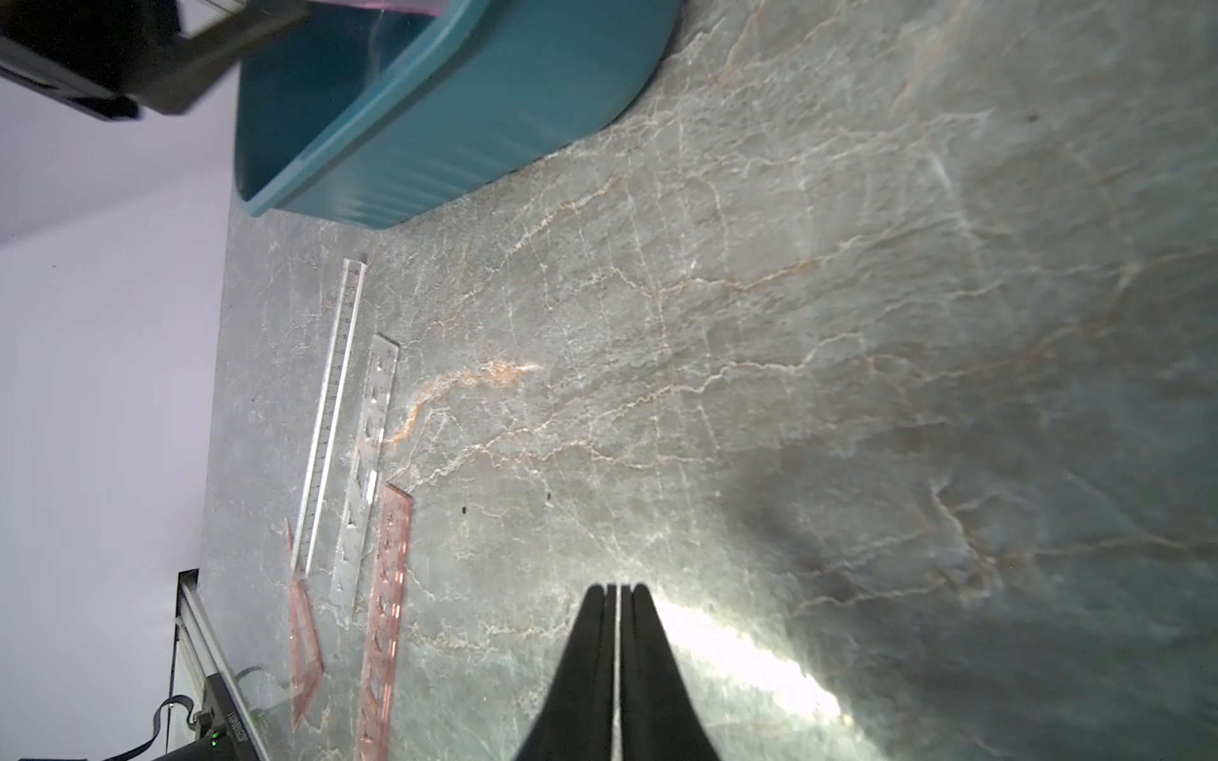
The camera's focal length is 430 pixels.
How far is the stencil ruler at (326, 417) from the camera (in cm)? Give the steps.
Actual span ~ 21.7 cm
Endpoints: (298, 576), (355, 260)
Apparent span = sqrt((355 - 298)**2 + (576 - 260)**2) = 321 px
Depth = focal length * actual span / apparent span = 430 * 21.7 / 321 = 29.1 cm
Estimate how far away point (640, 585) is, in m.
0.09
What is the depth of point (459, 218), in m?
0.21
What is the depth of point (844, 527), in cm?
10.1
